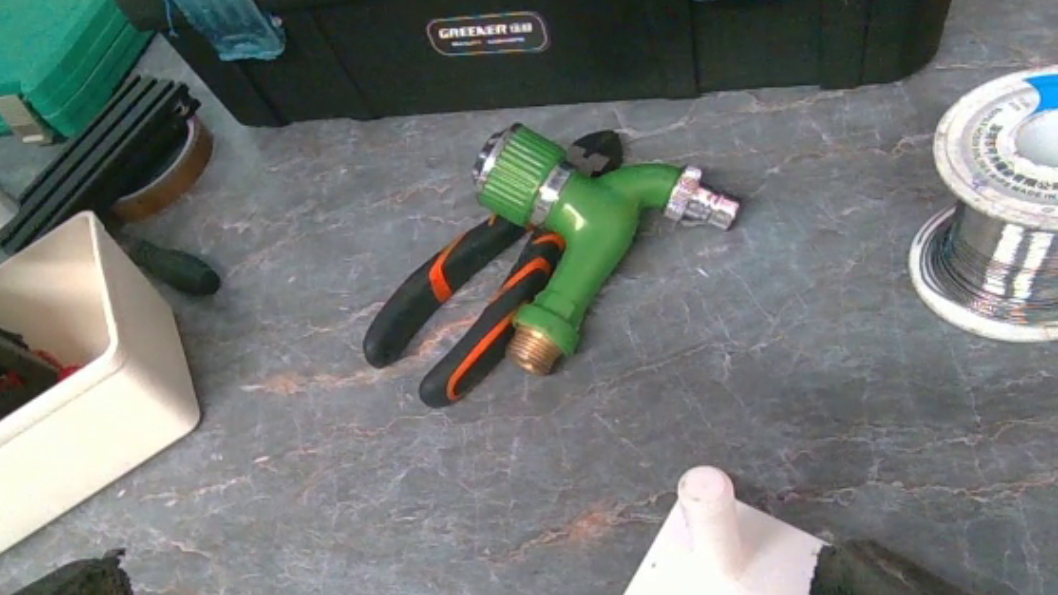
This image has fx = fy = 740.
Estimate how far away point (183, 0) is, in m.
0.367
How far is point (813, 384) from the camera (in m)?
0.263
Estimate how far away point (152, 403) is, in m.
0.336
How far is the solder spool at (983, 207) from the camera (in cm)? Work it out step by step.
True size ≈ 8.2 cm
Edges: (983, 86), (983, 335)
Apparent size = 335 - 86 = 249 px
Distance from the camera = focal length * true size / apparent size = 740 * 8.2 / 249 = 24.4 cm
